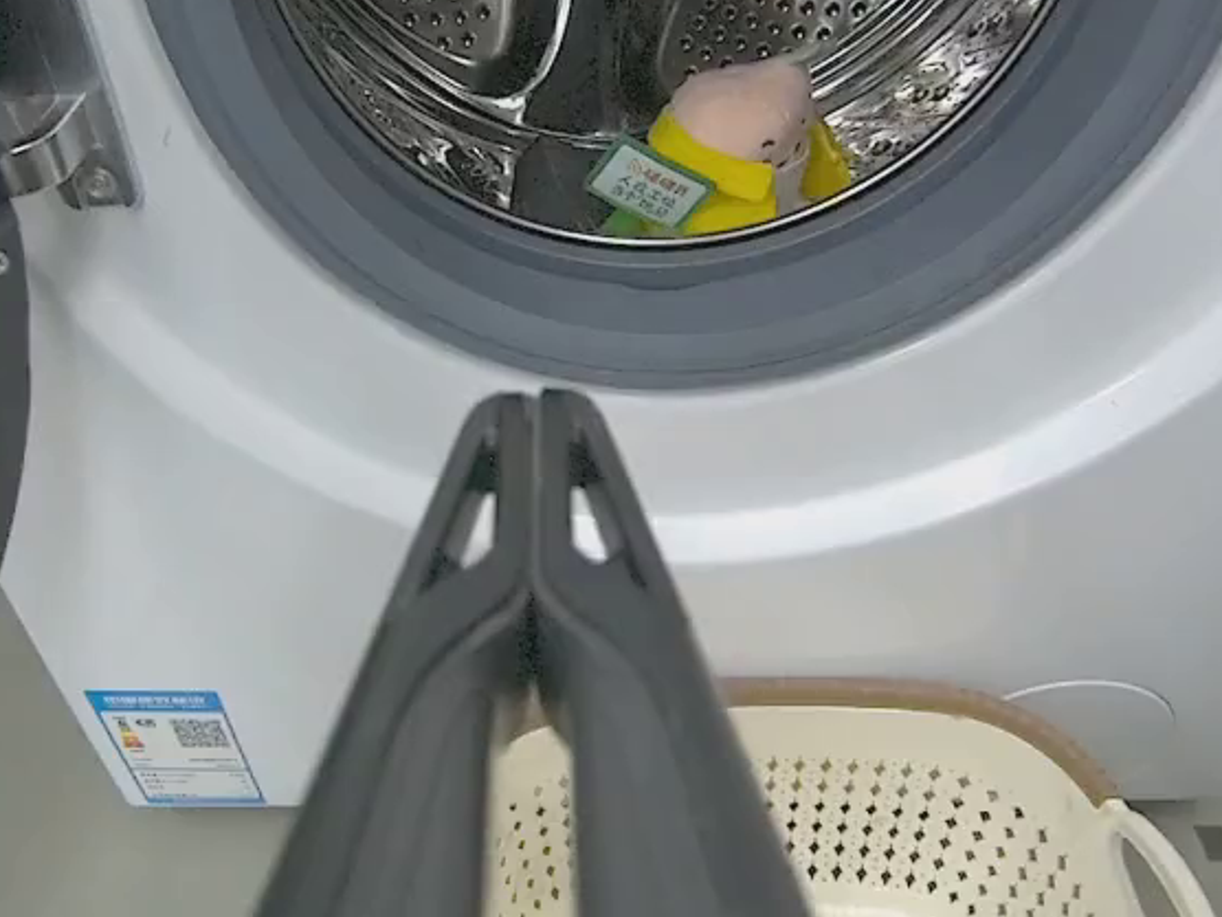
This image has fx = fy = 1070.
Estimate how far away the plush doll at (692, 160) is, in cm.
51.9
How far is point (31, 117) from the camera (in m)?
0.35
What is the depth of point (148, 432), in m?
0.42
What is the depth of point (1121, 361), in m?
0.40
